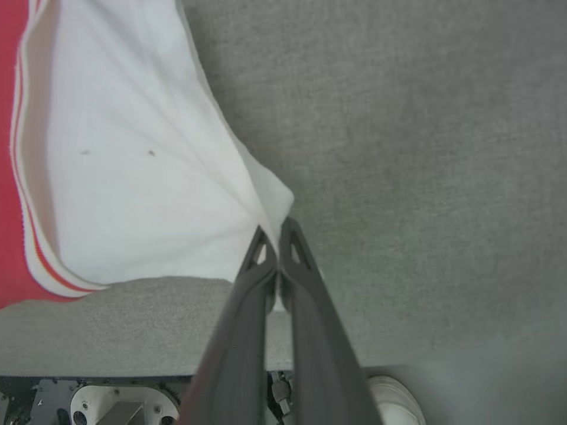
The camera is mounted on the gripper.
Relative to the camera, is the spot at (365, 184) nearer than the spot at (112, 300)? yes
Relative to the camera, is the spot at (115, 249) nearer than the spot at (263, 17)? no
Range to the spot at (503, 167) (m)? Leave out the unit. 0.127
